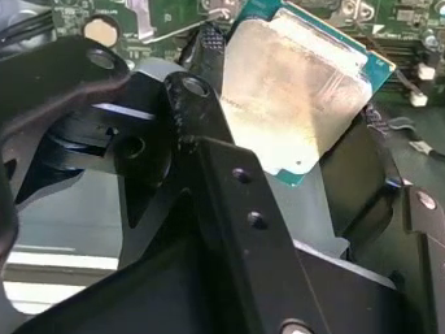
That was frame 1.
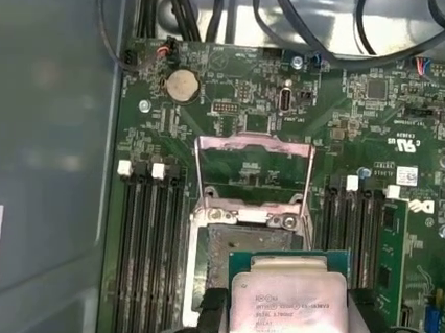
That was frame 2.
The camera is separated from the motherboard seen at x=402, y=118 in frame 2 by 250 millimetres.
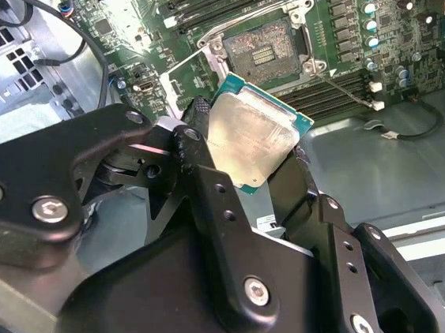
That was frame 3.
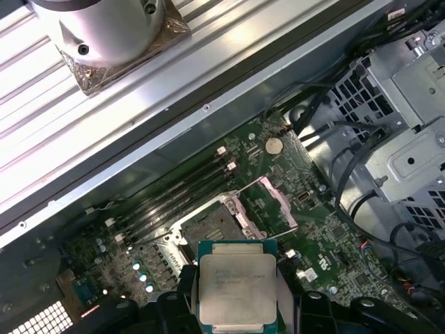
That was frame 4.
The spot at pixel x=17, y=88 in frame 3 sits 267 millimetres from the camera.
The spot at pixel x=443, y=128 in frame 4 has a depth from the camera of 237 millimetres.
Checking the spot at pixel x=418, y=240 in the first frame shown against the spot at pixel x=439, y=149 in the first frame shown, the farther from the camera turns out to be the spot at pixel x=439, y=149 in the first frame shown.
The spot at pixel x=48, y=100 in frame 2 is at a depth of 187 millimetres.
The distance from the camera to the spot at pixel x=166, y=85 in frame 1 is 112 millimetres.
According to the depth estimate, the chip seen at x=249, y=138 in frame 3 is 142 millimetres from the camera.
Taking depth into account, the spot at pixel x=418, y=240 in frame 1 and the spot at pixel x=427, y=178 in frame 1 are 206 millimetres apart.
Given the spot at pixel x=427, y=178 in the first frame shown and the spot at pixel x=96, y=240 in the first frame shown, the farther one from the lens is the spot at pixel x=427, y=178 in the first frame shown.
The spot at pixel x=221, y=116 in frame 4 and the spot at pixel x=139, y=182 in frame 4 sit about 128 millimetres from each other.
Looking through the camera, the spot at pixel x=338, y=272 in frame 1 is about 88 millimetres away.
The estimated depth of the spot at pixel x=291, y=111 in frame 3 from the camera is 138 millimetres.
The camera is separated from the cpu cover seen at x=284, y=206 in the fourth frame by 265 millimetres.
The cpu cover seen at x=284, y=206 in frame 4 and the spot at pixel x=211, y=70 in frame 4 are 198 millimetres apart.
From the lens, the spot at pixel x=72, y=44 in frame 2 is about 203 millimetres away.
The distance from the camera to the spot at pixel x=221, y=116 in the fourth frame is 232 millimetres.
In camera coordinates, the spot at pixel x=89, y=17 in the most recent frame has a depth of 275 millimetres.
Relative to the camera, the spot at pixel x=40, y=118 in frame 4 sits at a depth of 356 millimetres.
